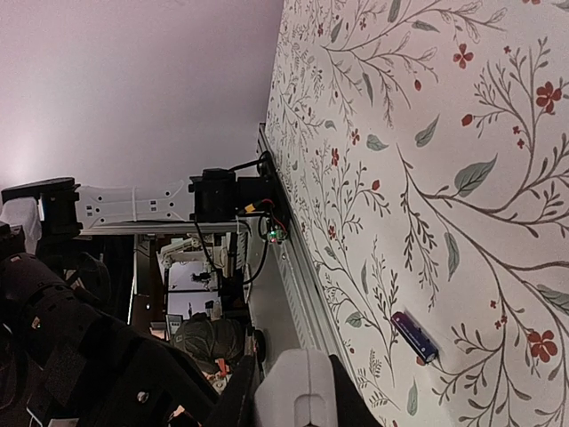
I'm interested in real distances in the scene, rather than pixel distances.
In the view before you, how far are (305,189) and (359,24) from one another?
217mm

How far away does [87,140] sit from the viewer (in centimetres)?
60.8

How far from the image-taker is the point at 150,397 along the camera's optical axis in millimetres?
115

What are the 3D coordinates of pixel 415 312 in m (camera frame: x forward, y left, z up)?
(0.179, -0.084, -0.065)

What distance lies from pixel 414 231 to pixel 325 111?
18.5cm

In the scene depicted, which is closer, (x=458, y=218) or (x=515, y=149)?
(x=515, y=149)

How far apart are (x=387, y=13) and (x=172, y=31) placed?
48.5 cm

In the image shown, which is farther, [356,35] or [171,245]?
[171,245]

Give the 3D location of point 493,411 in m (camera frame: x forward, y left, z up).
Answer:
(0.106, -0.106, -0.101)

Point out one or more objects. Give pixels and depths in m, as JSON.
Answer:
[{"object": "floral-patterned table cover", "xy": [498, 107], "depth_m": 0.114}]

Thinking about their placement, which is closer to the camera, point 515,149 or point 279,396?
point 279,396

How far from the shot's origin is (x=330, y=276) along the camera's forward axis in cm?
31.8

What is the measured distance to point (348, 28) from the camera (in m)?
0.253

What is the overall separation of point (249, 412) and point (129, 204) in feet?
1.422

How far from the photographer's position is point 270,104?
1.905 ft

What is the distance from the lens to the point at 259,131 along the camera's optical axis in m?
0.697

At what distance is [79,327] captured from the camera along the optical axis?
0.354 feet

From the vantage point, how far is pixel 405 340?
0.174 metres
